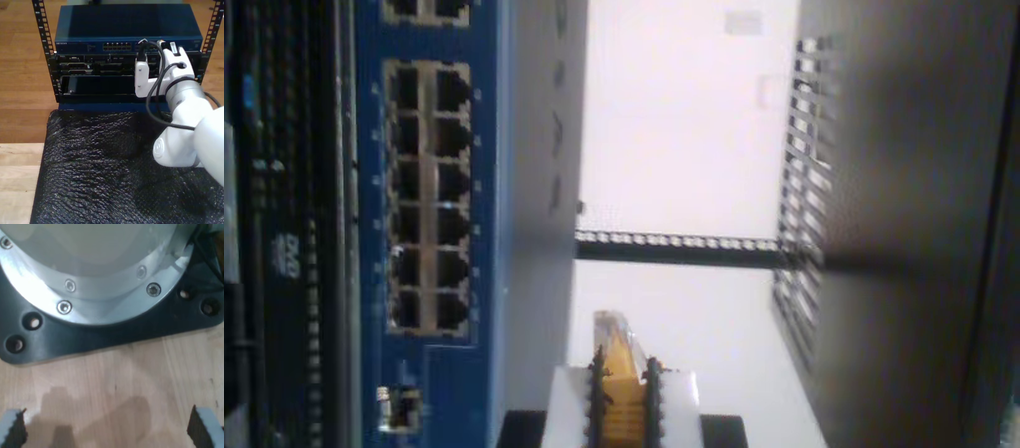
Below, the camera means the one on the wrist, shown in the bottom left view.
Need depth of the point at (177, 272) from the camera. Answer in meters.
0.167 meters.

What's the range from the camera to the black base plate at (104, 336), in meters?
0.175 meters.

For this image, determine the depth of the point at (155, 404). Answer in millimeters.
173 millimeters.

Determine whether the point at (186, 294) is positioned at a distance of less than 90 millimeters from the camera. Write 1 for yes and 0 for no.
0

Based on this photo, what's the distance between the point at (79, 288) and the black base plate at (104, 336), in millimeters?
36 millimeters.

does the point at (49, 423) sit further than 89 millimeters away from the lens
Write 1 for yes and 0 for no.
1

